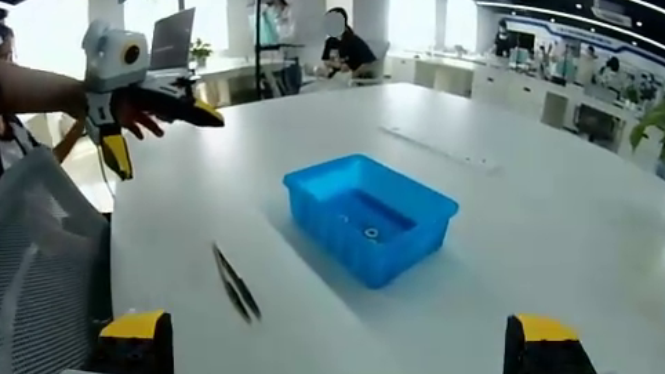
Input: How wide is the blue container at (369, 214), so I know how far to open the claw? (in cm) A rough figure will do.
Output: roughly 17 cm
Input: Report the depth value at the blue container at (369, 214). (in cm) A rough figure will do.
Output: Roughly 36 cm from the viewpoint.
